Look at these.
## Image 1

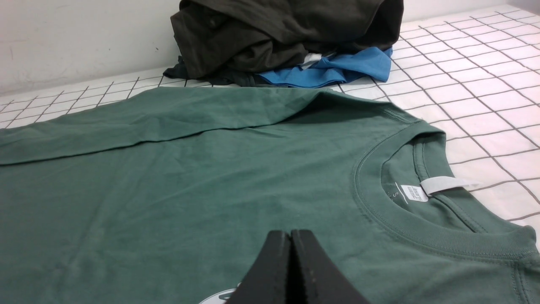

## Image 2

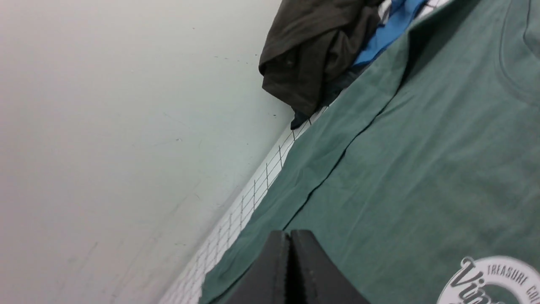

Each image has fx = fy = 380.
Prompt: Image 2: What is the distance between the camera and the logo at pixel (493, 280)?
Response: Around 24.4 centimeters.

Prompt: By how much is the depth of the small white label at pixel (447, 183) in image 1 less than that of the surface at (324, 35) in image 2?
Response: 24.8 centimeters.

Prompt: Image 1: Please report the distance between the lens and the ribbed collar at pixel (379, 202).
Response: Around 33.8 centimeters.

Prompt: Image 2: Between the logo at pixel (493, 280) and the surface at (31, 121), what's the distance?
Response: Around 83.8 centimeters.

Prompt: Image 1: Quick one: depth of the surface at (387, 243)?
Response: Around 29.9 centimeters.

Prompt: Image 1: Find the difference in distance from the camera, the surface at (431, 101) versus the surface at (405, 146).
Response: Around 7.9 centimeters.

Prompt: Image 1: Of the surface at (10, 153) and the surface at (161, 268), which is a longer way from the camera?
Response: The surface at (10, 153).

